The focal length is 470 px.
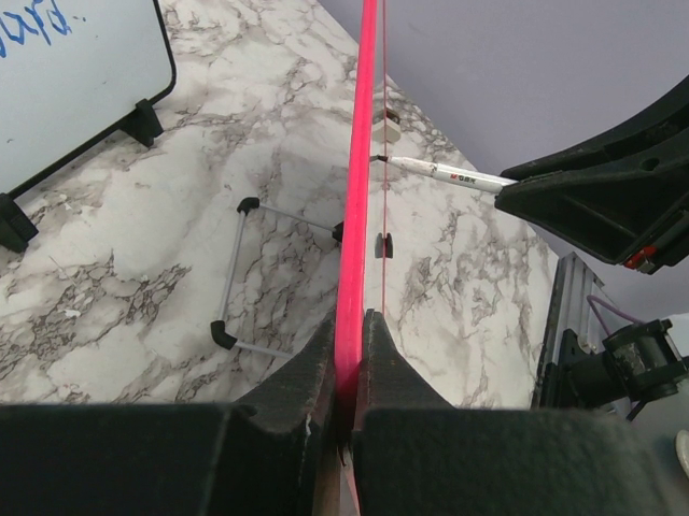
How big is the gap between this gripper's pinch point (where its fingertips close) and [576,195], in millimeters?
171

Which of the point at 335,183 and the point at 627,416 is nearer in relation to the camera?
the point at 335,183

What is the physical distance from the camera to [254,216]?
456 millimetres

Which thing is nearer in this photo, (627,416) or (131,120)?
(131,120)

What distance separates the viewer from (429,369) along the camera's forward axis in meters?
0.481

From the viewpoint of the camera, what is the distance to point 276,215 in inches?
18.58

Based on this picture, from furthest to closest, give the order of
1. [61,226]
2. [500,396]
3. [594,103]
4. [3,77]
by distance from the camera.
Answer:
[594,103], [500,396], [61,226], [3,77]

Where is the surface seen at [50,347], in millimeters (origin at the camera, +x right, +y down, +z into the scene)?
(-184, 56, 302)

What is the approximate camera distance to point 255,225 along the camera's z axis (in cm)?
45.0

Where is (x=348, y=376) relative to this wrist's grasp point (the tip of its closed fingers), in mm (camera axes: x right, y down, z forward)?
(-3, 3, -58)

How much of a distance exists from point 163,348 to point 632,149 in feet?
1.080

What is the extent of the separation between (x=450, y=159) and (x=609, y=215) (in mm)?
530

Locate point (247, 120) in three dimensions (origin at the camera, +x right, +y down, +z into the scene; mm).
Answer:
(-106, -151, 521)

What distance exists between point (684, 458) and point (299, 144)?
28.51 inches

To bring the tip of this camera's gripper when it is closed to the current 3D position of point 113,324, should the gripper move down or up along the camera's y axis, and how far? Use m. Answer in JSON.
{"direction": "down", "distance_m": 0.025}

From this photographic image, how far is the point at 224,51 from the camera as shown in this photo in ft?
1.853

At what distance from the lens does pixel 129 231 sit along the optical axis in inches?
14.75

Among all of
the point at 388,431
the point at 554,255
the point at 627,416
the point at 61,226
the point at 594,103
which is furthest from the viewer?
the point at 554,255

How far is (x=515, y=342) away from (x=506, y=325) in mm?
25

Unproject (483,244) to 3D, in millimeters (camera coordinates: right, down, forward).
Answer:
(208, -20, 681)

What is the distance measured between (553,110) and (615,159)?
1.799 ft

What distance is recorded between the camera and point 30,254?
0.325 meters

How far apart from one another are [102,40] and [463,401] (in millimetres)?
454

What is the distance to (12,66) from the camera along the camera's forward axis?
0.971ft

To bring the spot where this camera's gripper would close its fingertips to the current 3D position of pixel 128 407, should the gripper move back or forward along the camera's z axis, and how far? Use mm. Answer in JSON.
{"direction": "back", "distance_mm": 114}

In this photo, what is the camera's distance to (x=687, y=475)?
0.657 m

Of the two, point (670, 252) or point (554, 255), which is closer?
point (670, 252)
